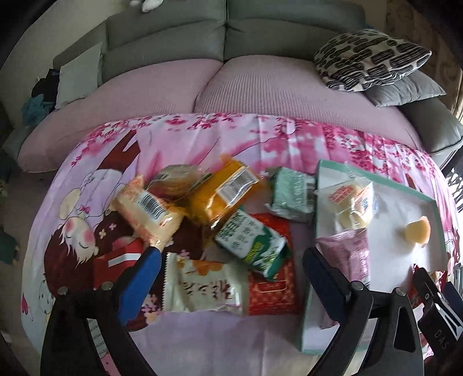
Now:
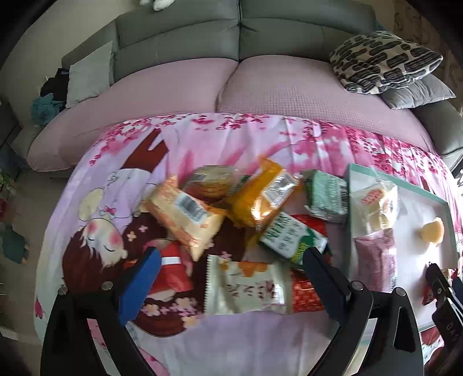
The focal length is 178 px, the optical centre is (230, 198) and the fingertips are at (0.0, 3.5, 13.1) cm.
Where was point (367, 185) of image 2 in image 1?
[338, 181]
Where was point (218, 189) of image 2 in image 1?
[179, 188]
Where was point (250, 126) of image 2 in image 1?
[220, 125]
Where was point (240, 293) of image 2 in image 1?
[194, 291]
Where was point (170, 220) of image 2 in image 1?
[133, 218]
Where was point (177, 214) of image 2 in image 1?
[138, 212]
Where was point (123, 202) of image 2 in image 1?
[96, 201]
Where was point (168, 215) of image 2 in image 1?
[131, 213]
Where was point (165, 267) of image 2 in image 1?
[126, 262]
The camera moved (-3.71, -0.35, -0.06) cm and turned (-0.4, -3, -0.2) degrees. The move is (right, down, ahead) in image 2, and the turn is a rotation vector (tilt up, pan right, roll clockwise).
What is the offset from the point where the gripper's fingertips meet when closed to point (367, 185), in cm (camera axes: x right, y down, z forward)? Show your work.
Match in image 1: (338, 181)
Lens distortion: too large to triangulate
Depth: about 18.5 cm
Right of the camera: about 18.2 cm
Down from the camera: about -1.8 cm
From the fingertips = (right, down, depth) - fingertips = (18.2, -1.8, 18.5) - (0.0, 3.5, 13.1) = (18.2, -5.3, 5.4) cm
Would closing now pinch that exact spot? no
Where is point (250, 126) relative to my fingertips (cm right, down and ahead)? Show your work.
Match in image 1: (220, 125)
Lens distortion: too large to triangulate
Depth: about 30.2 cm
Right of the camera: about 3.5 cm
Down from the camera: about -13.1 cm
From the fingertips = (right, down, depth) - fingertips = (3.5, -13.1, 30.2) - (0.0, 3.5, 13.1) = (3.5, -16.6, 17.1) cm
Would closing now pinch that exact spot? no
